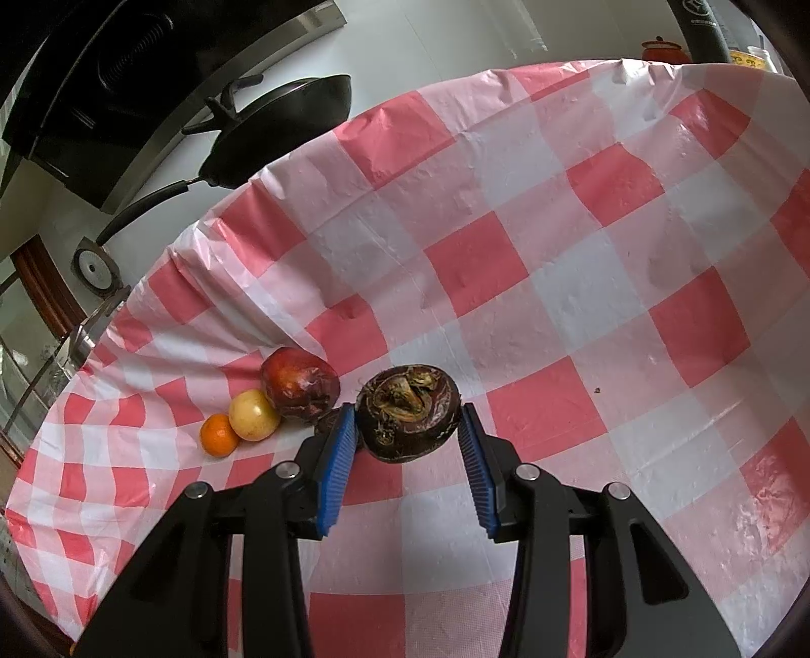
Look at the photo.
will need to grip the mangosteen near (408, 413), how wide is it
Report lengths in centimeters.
4.0

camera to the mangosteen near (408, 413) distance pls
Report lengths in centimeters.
10.7

